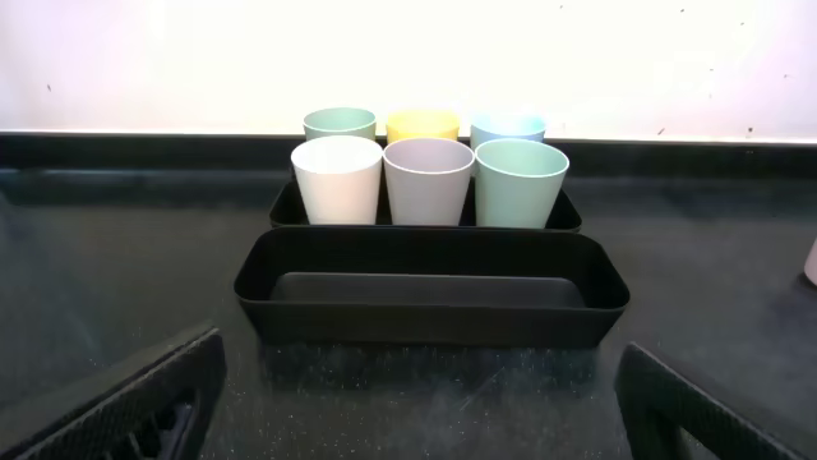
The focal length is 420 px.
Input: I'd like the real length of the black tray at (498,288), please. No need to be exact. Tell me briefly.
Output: About 27 centimeters, I think.
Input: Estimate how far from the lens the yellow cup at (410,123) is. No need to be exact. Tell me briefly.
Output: 41 centimeters, roughly.
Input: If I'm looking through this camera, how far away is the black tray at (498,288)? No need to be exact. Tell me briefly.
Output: About 34 centimeters from the camera.
